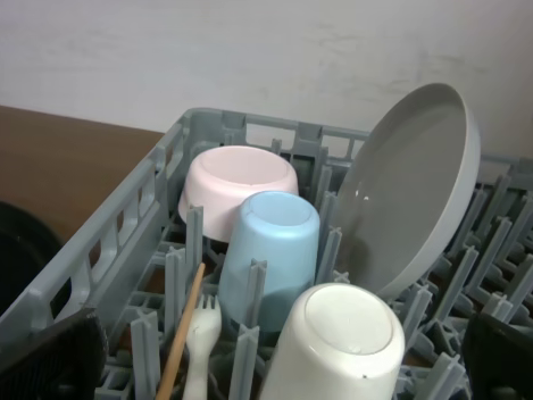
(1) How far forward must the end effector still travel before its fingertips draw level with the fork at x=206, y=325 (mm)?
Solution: 119 mm or so.
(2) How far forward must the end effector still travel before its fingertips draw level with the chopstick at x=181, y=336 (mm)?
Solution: 105 mm or so.
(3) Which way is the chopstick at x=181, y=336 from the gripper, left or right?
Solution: Left!
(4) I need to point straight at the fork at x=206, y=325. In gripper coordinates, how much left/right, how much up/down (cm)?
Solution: The gripper should go 5.1 cm to the left and 11.4 cm down.
